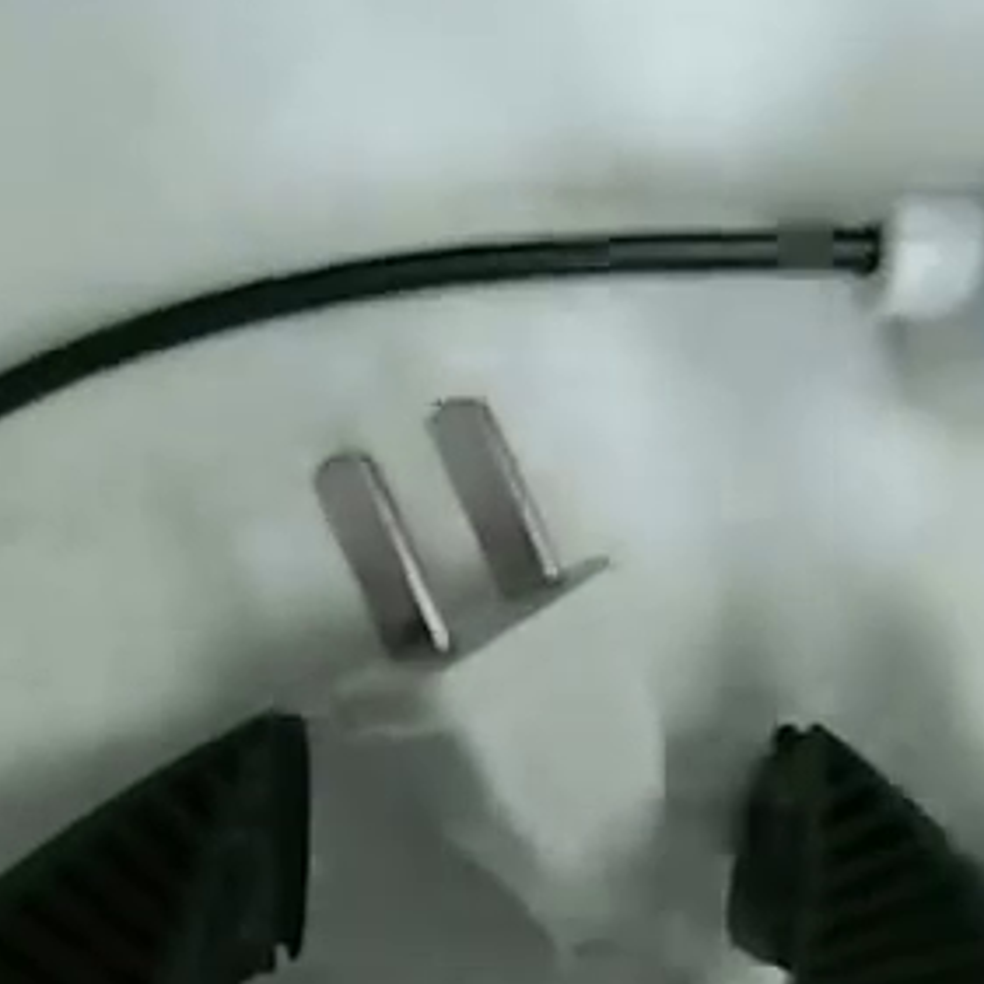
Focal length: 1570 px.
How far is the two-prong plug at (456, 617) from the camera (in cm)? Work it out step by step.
Real span ≈ 4.2 cm
Endpoints: (334, 455), (646, 868)
Span in the image = √((646 - 334)² + (868 - 455)²) = 518 px
Distance from the camera = focal length · real span / span in the image = 1570 · 4.2 / 518 = 12.7 cm
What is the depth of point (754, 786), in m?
0.13
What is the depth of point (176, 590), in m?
0.13
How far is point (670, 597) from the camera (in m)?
0.13
